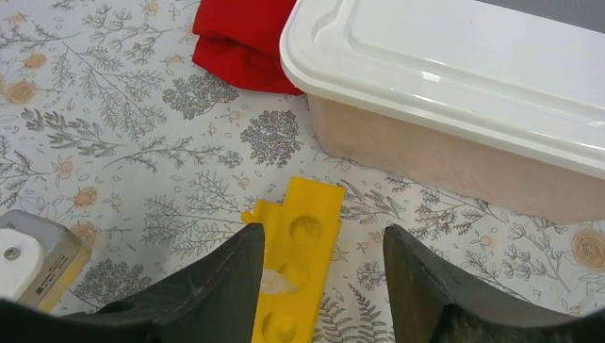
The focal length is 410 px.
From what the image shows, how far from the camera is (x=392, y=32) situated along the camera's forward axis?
0.823 feet

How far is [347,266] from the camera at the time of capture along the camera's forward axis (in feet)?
1.141

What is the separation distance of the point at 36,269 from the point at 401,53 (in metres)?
0.221

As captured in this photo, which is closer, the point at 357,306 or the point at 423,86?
the point at 423,86

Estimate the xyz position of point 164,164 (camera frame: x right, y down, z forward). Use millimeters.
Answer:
(-130, -6, 392)

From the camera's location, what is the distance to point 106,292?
0.347 metres

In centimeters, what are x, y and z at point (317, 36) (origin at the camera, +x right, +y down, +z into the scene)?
(0.9, -8.4, 25.5)

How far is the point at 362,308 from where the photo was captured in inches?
13.13

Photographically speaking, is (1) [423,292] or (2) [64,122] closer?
(1) [423,292]

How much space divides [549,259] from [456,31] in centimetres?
22.6

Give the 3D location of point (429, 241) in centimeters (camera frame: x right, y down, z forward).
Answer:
(11.3, 6.2, 35.4)

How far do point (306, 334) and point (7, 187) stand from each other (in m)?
0.322

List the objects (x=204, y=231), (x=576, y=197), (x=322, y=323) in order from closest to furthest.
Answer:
(x=576, y=197), (x=322, y=323), (x=204, y=231)

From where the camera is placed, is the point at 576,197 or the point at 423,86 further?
the point at 576,197

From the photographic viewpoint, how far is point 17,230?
19.2cm

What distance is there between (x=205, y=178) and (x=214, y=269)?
0.971ft

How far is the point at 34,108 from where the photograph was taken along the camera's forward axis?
1.382ft

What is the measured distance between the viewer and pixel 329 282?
34.3cm

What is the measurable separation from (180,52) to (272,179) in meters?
0.180

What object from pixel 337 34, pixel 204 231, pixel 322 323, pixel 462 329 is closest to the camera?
pixel 462 329

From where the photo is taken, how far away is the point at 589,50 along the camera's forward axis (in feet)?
0.792

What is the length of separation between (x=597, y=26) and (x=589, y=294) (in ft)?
0.727

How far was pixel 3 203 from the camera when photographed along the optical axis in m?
0.382
